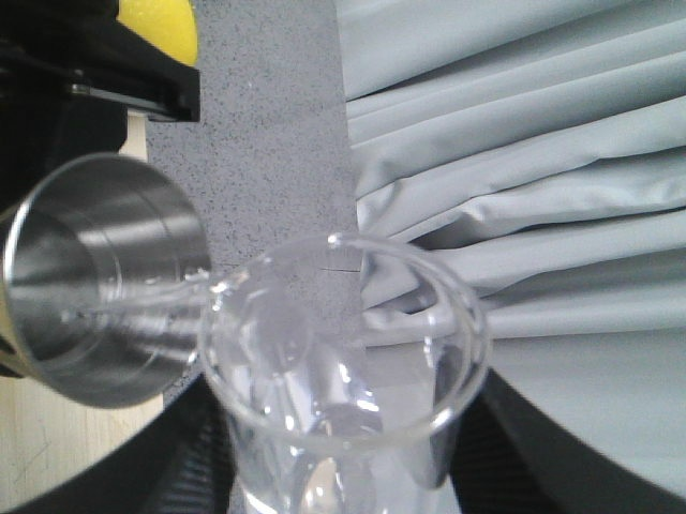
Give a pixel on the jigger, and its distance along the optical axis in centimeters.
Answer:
[102, 278], 11.9 centimeters

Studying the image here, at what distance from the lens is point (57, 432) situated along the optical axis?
22.9 centimetres

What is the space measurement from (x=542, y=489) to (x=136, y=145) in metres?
0.282

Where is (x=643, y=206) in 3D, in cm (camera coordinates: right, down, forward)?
(25.9, -3.5, 46.3)

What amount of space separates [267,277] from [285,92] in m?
0.391

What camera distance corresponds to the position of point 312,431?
12.7 cm

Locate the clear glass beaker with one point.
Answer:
[343, 365]

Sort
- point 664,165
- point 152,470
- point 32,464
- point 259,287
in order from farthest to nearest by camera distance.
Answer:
point 664,165, point 32,464, point 259,287, point 152,470

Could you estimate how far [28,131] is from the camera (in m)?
0.125

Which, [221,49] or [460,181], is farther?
[460,181]

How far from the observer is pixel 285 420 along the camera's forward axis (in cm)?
12.5

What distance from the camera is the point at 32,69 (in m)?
0.125

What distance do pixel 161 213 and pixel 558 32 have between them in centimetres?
54.7

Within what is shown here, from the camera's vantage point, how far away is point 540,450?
7.5 cm

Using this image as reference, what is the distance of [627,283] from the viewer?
490mm

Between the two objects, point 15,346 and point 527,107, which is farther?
point 527,107

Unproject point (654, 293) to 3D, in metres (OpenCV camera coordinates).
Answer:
(0.273, 0.043, 0.471)

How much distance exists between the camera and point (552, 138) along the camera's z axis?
50.7 centimetres

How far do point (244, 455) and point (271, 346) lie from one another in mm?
27
